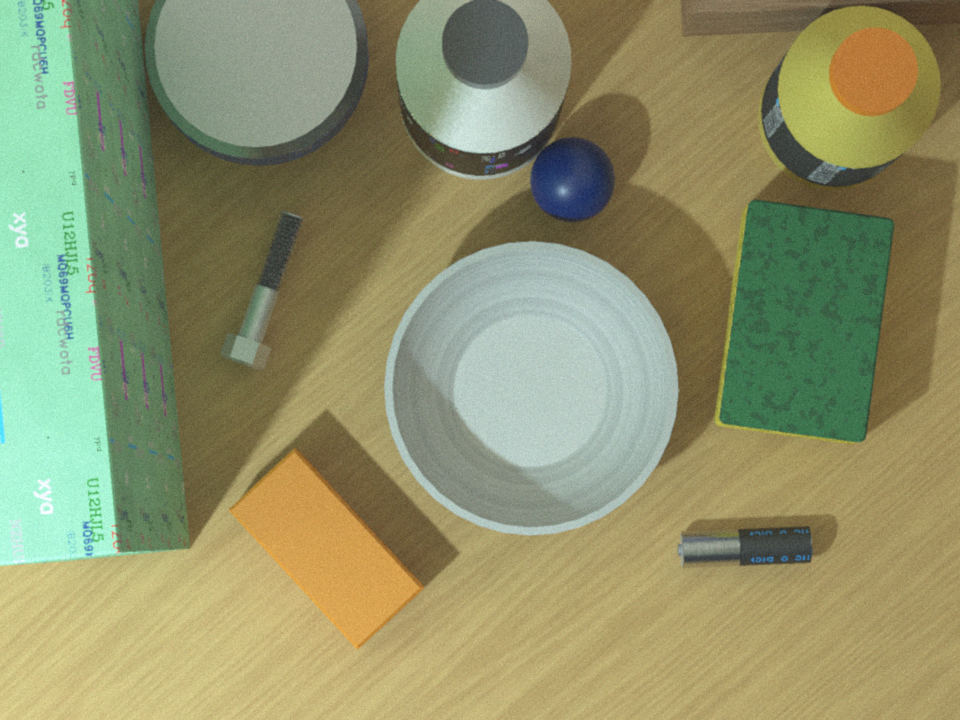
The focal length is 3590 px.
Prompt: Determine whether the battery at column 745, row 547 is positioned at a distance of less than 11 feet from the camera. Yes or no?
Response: Yes

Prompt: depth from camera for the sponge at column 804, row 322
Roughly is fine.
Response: 4 feet

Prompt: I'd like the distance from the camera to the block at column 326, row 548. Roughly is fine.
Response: 4 feet

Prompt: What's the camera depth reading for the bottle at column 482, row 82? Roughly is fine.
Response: 4 feet

